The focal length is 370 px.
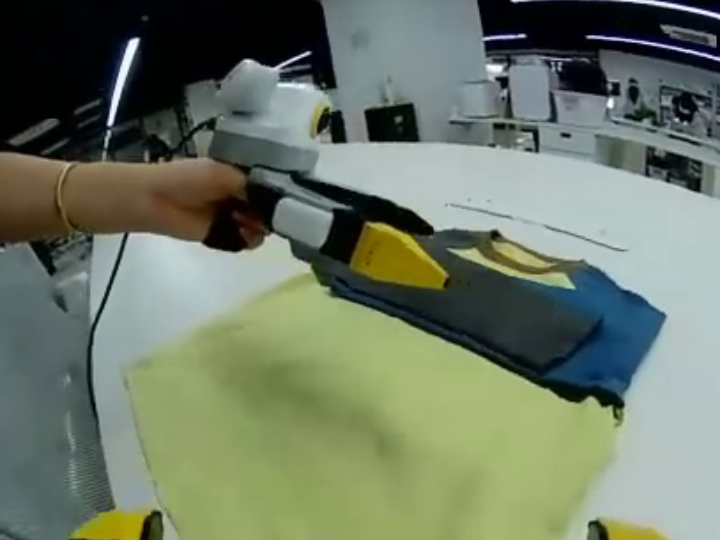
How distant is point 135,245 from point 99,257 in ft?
0.424

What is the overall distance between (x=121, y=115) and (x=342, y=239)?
6.581 metres

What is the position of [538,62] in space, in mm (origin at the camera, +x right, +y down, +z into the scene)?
(1134, -1441, 2005)

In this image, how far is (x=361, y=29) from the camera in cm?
270.5

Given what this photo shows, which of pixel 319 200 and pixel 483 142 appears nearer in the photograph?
pixel 319 200

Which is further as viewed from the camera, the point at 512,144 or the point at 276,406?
the point at 512,144

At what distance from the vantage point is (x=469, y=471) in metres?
0.175

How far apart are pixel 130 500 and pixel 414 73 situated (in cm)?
304.8

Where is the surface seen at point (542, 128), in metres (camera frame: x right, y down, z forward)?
(1.115, -0.948, 2.048)

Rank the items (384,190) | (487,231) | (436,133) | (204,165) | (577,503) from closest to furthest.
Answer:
(577,503) → (204,165) → (487,231) → (384,190) → (436,133)

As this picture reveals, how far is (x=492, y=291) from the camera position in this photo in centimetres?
33.5

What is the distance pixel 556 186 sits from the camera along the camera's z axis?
666 millimetres

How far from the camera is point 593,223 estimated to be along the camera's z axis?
480mm

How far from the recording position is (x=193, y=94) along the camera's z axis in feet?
17.706

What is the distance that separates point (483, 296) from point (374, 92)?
9.694 ft

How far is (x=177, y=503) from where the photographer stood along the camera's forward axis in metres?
0.179

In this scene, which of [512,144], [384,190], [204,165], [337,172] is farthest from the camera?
[512,144]

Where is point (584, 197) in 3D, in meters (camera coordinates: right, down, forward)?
(0.409, -0.154, 0.597)

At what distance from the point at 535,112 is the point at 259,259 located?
2.288 metres

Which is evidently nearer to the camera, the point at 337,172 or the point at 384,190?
the point at 384,190

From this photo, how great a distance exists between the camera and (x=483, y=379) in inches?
9.40

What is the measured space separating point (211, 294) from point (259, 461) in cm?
28.0

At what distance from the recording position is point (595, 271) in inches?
13.60
